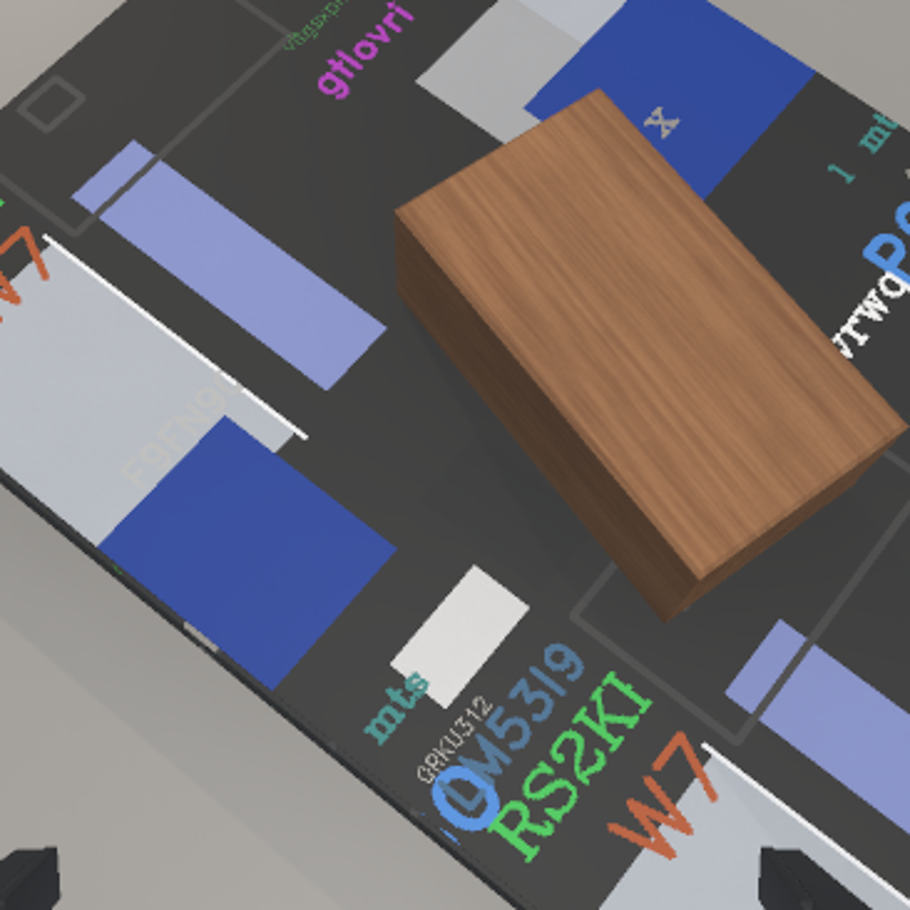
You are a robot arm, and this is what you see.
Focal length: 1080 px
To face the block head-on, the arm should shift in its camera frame up.
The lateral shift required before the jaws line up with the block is 3.5 centimetres to the right.
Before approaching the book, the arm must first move 0.7 centimetres to the right and 3.3 centimetres up.
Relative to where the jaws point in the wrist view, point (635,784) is 0.4 centimetres up.
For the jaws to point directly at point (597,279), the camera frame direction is up.
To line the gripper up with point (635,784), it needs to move 3.6 centimetres to the right.
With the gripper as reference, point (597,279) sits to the right.
